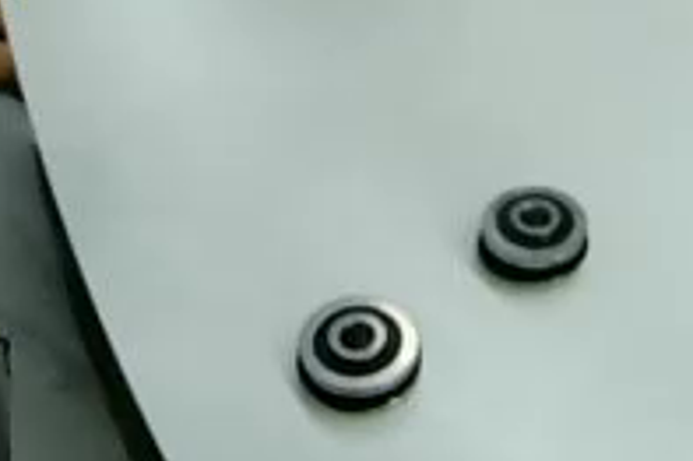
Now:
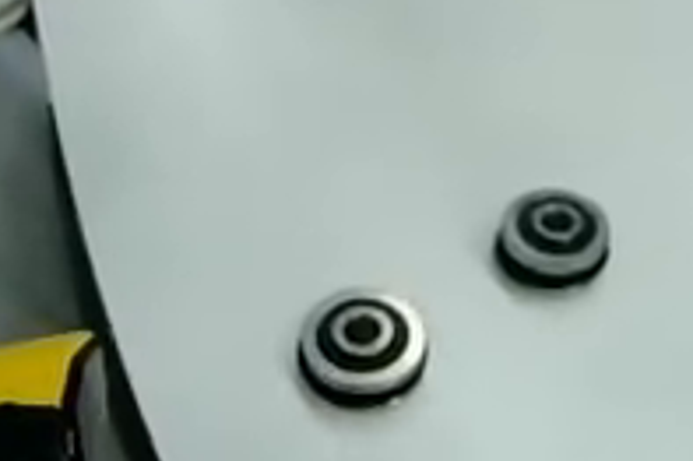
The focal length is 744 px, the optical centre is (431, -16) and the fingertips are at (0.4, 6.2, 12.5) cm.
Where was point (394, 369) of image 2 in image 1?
[390, 371]
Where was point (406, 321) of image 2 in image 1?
[398, 325]
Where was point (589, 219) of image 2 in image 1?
[566, 213]
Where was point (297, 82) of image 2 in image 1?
[273, 103]
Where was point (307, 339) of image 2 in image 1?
[305, 349]
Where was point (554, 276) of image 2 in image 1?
[535, 269]
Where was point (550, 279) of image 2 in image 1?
[532, 273]
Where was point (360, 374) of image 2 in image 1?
[358, 378]
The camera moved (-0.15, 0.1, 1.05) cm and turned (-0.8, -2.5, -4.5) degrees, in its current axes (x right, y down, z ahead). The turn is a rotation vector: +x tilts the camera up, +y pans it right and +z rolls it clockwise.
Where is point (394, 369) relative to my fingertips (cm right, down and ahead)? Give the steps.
In image 1: (390, 371)
Lens distortion: too large to triangulate
Depth ≈ 21.5 cm
Right of the camera ≈ -1.2 cm
Down from the camera ≈ 12.3 cm
From the fingertips = (right, down, depth) - fingertips = (-1.2, 12.3, 21.5) - (0.4, 6.2, 12.5) = (-1.6, 6.1, 9.0) cm
Between the fingers? no
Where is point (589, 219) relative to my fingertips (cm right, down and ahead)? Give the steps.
In image 1: (566, 213)
Lens distortion: too large to triangulate
Depth ≈ 27.2 cm
Right of the camera ≈ 6.1 cm
Down from the camera ≈ 9.1 cm
From the fingertips = (right, down, depth) - fingertips = (6.1, 9.1, 27.2) - (0.4, 6.2, 12.5) = (5.7, 2.9, 14.7) cm
Between the fingers? no
